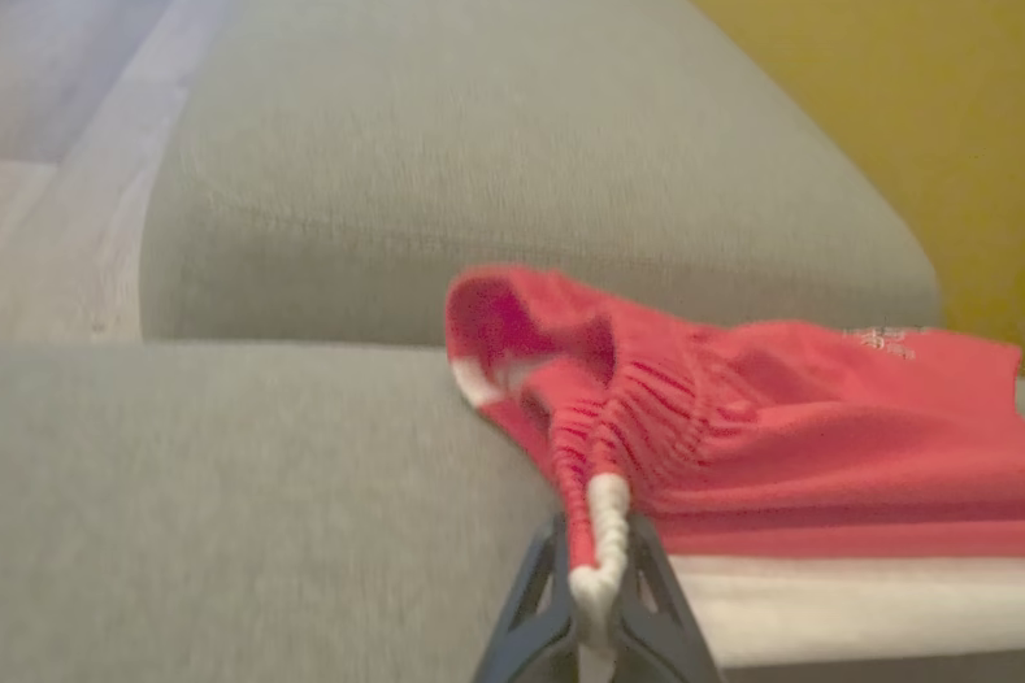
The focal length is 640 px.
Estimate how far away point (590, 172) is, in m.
0.415
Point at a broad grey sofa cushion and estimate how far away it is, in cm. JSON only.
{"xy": [438, 126], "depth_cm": 40.2}
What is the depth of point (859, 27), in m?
0.612
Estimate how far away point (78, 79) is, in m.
0.945
